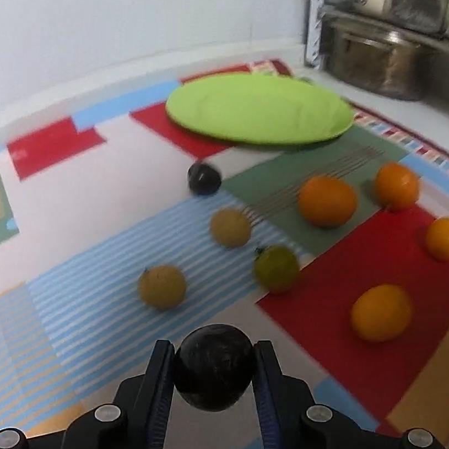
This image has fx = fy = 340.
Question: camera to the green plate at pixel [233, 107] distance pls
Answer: 383 mm.

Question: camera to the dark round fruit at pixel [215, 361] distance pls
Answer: 103 mm.

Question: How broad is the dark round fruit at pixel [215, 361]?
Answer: 26 mm.

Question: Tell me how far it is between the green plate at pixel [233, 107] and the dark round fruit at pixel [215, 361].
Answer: 357 mm.

